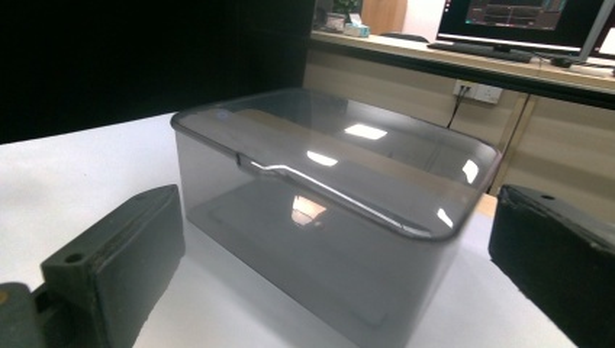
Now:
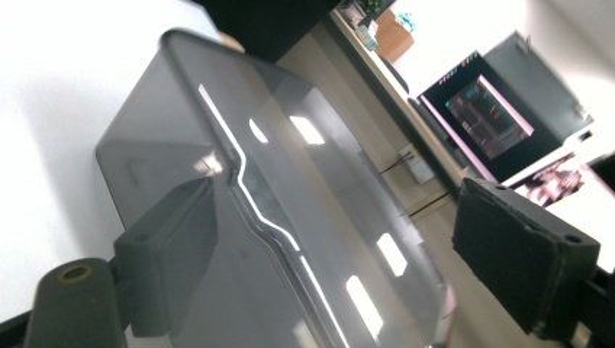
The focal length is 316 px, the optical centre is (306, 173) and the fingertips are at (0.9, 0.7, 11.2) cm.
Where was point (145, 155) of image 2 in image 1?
[219, 204]
